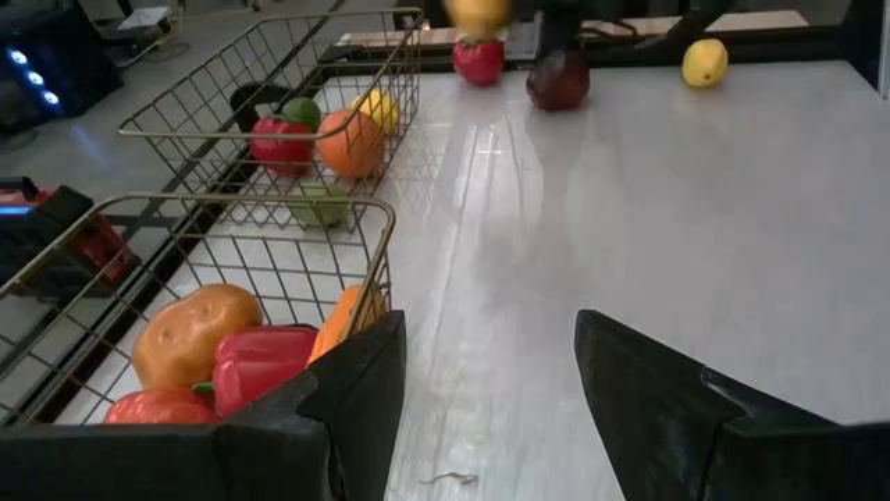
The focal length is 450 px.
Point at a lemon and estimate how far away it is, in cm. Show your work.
Location: (705, 60)
Endpoints: (705, 39), (705, 86)
Size in pixels = 86 − 39 = 47 px
Physical size ≈ 5.9 cm
Depth = focal length × physical size / size in pixels = 450 × 5.9 / 47 = 56.5 cm
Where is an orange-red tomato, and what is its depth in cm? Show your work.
Location: (159, 405)
Endpoints: (111, 405), (209, 405)
Size in pixels = 209 − 111 = 98 px
Physical size ≈ 5.5 cm
Depth = focal length × physical size / size in pixels = 450 × 5.5 / 98 = 25.3 cm
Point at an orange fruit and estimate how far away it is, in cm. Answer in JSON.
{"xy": [351, 150], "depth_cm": 46.4}
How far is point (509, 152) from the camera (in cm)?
51.5
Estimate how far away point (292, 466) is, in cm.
4.9
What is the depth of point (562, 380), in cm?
31.5
